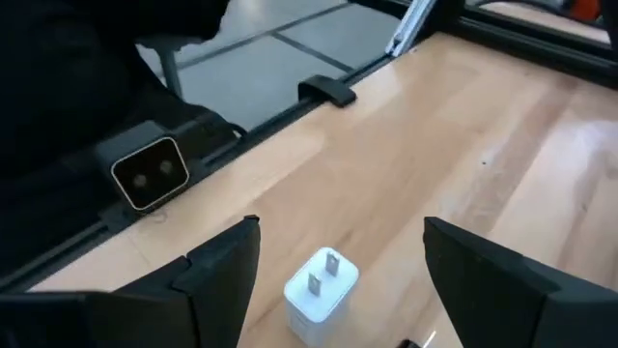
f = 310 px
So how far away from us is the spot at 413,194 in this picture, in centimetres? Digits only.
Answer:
23.1
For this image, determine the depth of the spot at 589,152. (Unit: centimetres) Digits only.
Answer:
26.4
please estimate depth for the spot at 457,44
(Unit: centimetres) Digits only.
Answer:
39.1
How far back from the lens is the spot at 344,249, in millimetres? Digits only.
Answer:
199
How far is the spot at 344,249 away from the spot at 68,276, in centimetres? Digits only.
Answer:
16.6
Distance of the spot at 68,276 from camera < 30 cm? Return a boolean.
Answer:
true
